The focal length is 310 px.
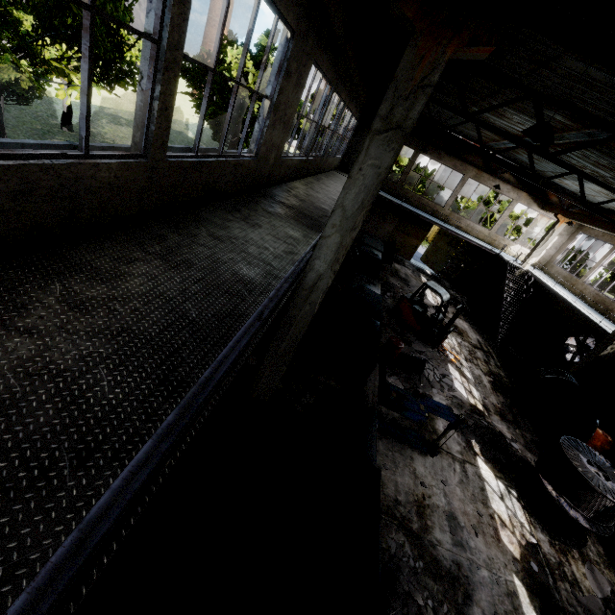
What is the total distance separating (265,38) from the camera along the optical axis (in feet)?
86.7

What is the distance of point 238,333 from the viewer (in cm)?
245

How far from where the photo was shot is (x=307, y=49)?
7492 millimetres

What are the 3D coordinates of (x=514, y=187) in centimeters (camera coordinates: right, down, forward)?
(1520, -878, 2258)

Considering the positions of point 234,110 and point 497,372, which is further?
point 234,110

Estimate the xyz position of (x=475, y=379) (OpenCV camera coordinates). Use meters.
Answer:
(7.62, 3.25, 13.97)

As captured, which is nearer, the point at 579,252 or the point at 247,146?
the point at 247,146

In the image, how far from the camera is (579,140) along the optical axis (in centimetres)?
1177

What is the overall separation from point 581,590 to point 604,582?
110 centimetres

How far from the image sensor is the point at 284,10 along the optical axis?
5676 mm

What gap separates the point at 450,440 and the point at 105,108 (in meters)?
38.0

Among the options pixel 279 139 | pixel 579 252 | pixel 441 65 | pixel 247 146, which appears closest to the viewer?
pixel 441 65

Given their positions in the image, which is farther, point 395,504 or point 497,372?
point 497,372

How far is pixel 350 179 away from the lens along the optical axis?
162 inches

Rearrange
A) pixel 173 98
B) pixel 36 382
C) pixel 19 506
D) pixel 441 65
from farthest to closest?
pixel 173 98 > pixel 441 65 > pixel 36 382 > pixel 19 506

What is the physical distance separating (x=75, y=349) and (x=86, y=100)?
2.51 meters

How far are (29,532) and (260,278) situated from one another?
12.0 ft

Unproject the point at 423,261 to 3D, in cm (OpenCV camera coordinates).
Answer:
(1070, -422, 2841)

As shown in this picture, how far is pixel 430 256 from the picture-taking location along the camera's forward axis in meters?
27.8

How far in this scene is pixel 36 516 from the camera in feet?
5.38

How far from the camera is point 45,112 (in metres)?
20.9

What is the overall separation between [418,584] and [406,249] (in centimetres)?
2391

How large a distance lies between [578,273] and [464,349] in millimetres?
44181
